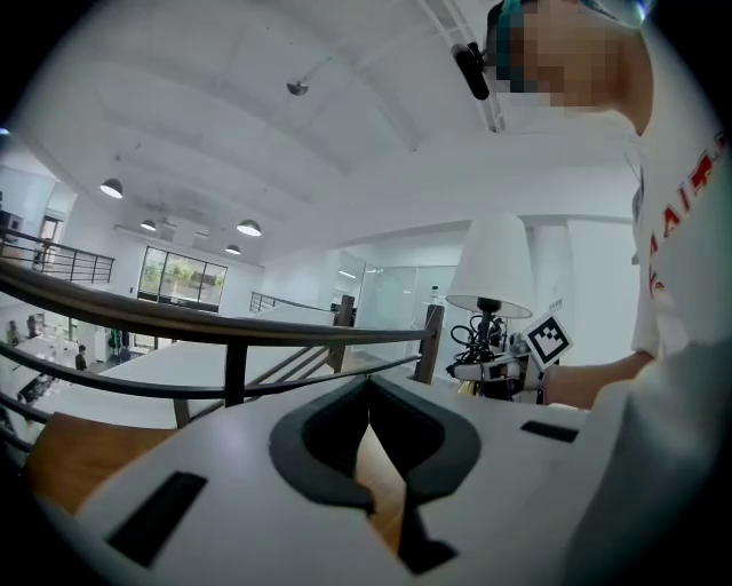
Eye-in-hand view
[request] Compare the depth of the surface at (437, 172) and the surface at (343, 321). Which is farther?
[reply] surface at (343, 321)
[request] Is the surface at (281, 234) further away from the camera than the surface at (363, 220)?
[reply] Yes.
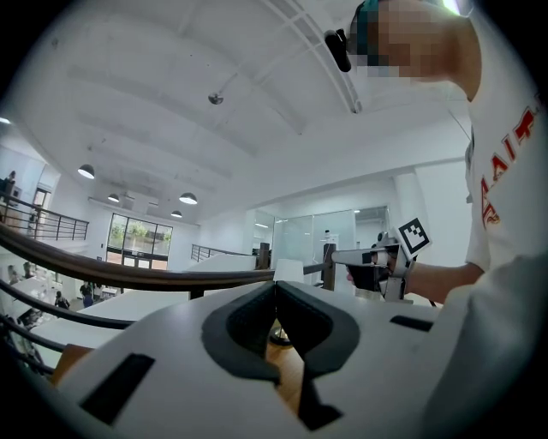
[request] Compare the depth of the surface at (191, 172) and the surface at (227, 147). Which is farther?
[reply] surface at (191, 172)
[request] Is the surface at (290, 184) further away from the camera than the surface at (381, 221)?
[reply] No.
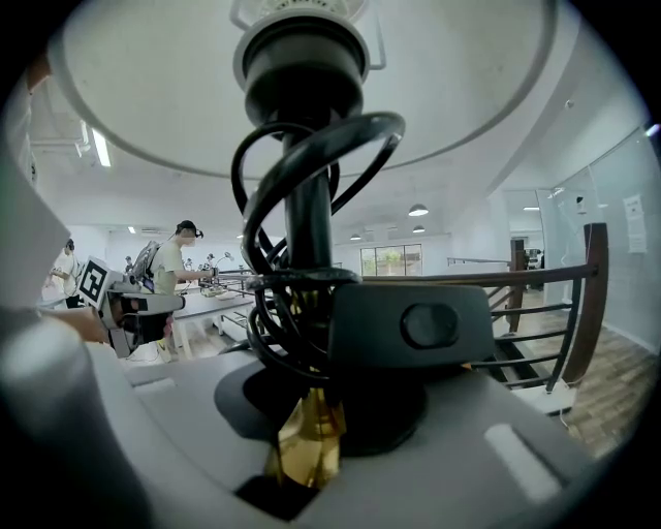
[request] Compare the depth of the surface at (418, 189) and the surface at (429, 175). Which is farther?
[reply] surface at (418, 189)
